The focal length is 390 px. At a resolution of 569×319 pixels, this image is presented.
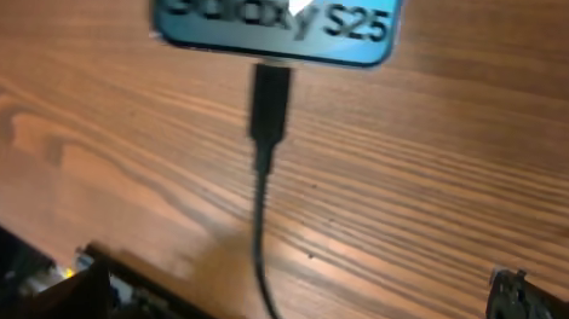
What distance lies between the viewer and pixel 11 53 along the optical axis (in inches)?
21.49

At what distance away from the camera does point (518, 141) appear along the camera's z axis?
0.787ft

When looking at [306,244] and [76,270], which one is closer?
[306,244]

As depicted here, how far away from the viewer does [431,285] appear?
28.3 centimetres

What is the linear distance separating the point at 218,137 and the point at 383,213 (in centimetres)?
16.7

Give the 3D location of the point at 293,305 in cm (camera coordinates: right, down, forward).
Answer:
(0.9, 12.9, 35.3)

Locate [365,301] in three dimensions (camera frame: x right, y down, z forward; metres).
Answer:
(0.065, 0.113, 0.314)

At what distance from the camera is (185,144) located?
39.4 cm

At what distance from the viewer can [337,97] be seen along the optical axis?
30.1 cm

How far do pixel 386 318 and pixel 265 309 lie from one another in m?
0.12

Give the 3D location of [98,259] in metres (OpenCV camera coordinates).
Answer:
(-0.222, 0.119, 0.482)

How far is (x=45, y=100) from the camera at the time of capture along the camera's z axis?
0.52m

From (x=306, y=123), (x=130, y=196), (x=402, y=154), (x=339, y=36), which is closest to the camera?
(x=339, y=36)

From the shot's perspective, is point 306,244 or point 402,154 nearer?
point 402,154

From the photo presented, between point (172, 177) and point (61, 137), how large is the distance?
0.664 ft

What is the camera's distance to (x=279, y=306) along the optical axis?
0.36 m

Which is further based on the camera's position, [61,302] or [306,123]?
[306,123]

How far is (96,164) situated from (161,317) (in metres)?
0.20

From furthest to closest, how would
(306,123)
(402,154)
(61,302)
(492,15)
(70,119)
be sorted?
(70,119), (306,123), (402,154), (492,15), (61,302)

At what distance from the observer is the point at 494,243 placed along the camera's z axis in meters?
0.26

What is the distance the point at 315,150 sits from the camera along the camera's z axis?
318 mm

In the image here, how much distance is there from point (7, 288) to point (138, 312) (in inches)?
77.82

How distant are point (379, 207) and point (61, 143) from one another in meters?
0.42
